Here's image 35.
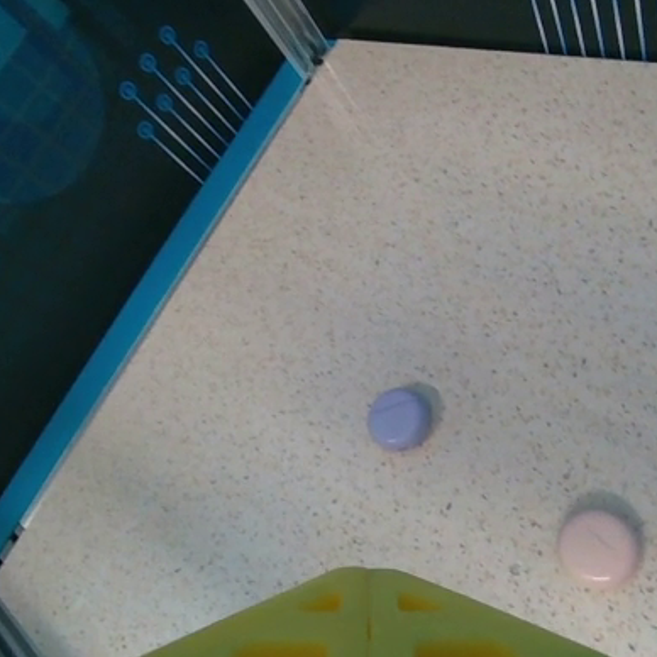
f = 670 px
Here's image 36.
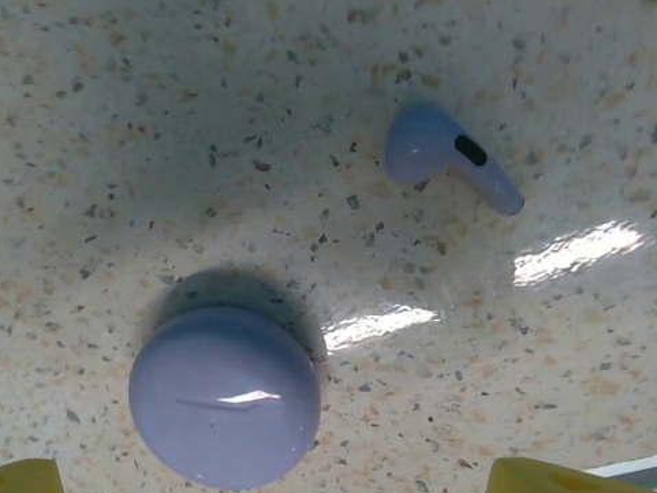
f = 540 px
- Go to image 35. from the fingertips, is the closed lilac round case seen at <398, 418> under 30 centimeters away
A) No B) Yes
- A
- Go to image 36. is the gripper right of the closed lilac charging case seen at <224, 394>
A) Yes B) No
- A
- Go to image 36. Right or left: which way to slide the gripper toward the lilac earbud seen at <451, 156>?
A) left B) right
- B
